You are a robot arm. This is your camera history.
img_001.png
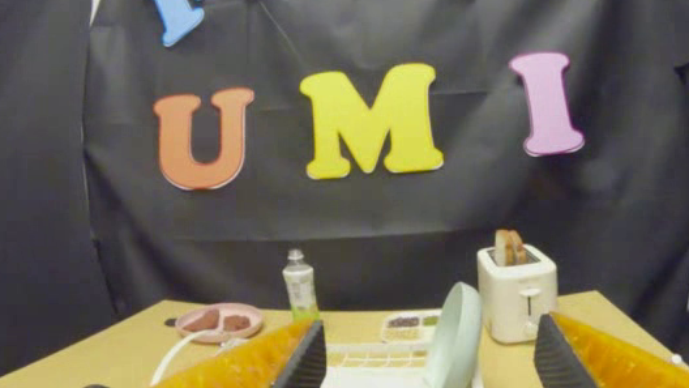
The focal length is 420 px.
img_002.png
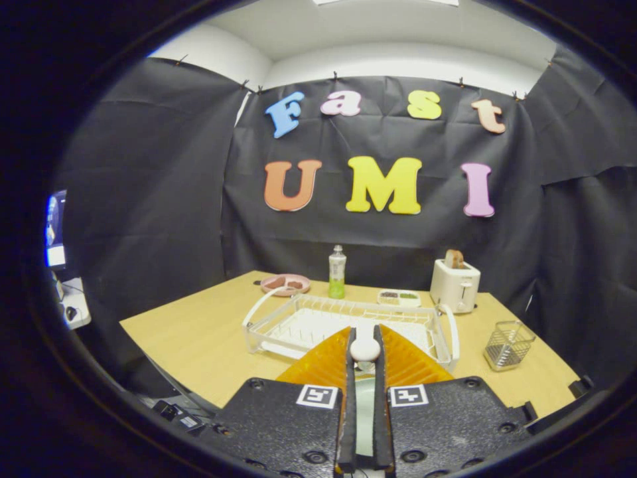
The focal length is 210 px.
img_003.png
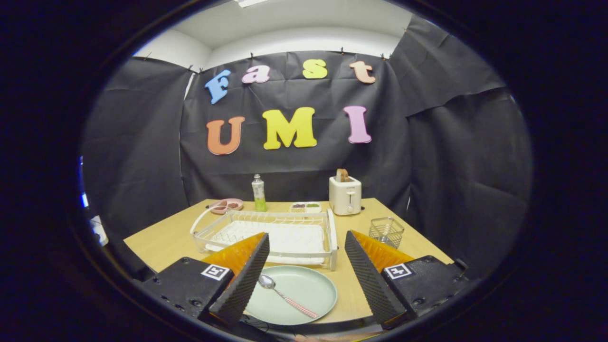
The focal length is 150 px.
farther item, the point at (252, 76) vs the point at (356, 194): The point at (252, 76)
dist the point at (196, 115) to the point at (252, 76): 0.569 metres
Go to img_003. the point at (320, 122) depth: 0.962 metres
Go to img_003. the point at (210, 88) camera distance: 0.862 metres
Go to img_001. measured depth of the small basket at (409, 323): 0.833 metres
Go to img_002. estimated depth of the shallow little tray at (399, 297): 0.716 metres
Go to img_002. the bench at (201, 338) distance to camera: 0.405 metres
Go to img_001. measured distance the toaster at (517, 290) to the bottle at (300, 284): 0.411 metres
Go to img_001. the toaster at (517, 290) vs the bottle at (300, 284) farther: The bottle
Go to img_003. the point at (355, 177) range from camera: 1.013 metres
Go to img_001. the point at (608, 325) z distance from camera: 0.635 metres
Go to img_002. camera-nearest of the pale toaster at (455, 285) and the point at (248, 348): The point at (248, 348)
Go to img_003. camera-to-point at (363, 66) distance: 0.891 metres
